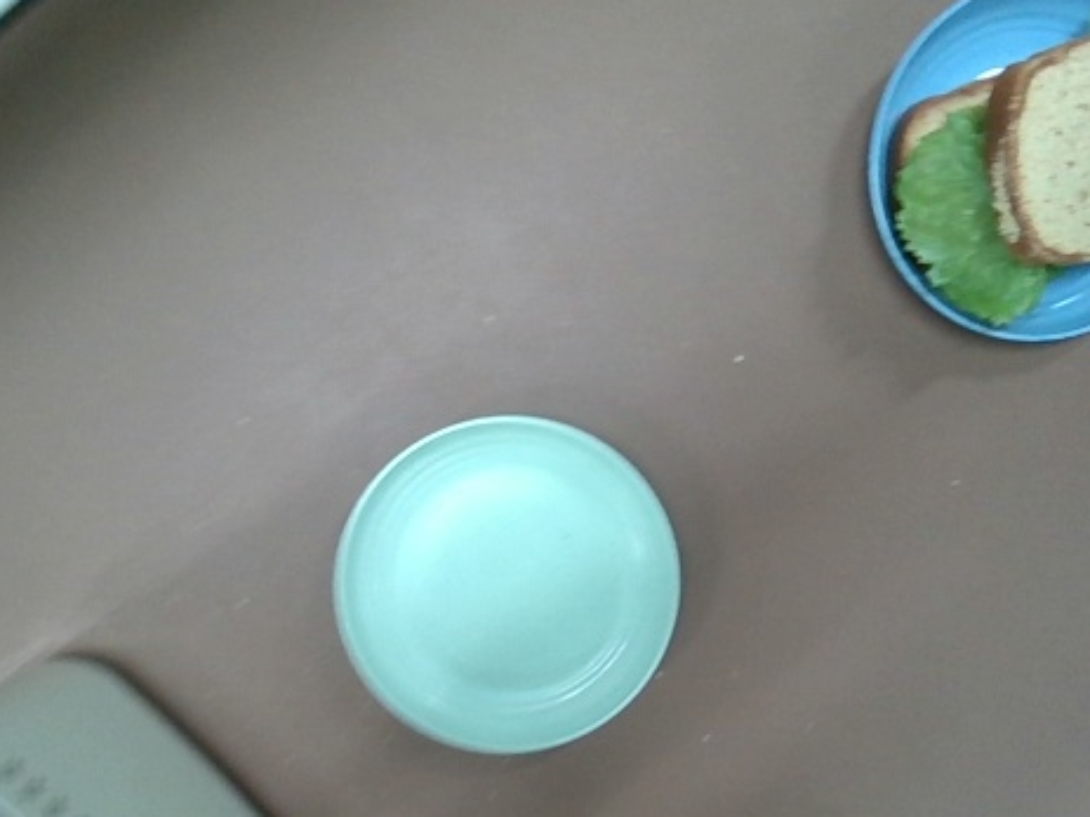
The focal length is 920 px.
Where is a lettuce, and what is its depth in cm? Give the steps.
Position in the image: (945, 206)
Edges: (927, 136), (1004, 323)
Apparent size = √((1004 − 927)² + (323 − 136)²) = 202 px
Physical size ≈ 11.2 cm
Depth = focal length × physical size / apparent size = 920 × 11.2 / 202 = 51.0 cm
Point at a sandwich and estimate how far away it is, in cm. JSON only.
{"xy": [1060, 163], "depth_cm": 47.2}
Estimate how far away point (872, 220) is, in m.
0.536
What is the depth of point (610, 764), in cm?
57.5
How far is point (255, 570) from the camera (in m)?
0.552
